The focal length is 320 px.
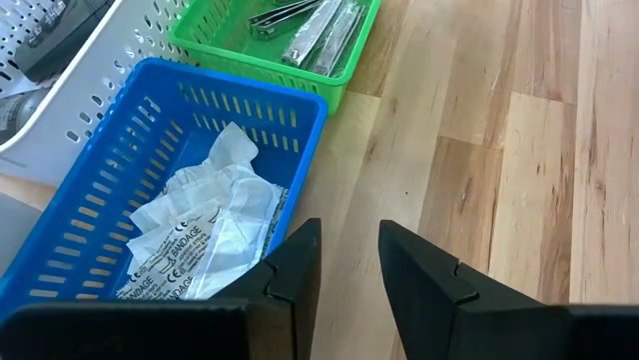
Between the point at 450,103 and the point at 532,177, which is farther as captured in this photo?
the point at 450,103

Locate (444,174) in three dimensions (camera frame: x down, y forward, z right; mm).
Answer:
(-6, 210, 80)

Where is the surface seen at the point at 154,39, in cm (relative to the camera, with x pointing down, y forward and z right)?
(-8.3, 18.7, -9.8)

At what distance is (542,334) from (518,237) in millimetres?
179

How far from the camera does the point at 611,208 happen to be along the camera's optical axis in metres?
0.196

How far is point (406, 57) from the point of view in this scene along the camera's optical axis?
24.6 centimetres

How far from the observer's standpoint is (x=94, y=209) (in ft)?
0.560

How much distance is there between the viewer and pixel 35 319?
34 mm

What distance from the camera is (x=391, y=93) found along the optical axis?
23.5 cm

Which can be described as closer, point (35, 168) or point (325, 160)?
point (35, 168)

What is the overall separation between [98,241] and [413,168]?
0.629ft

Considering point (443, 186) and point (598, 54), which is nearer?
point (443, 186)

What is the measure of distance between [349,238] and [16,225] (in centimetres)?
16.6

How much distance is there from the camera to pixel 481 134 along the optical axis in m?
0.219

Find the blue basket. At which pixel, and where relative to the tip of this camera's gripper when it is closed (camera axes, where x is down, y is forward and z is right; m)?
[146,197], offset (-0.010, 0.093, -0.120)

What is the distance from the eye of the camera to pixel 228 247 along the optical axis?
0.535ft

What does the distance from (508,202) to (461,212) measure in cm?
3.1

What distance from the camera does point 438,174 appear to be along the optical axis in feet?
0.689
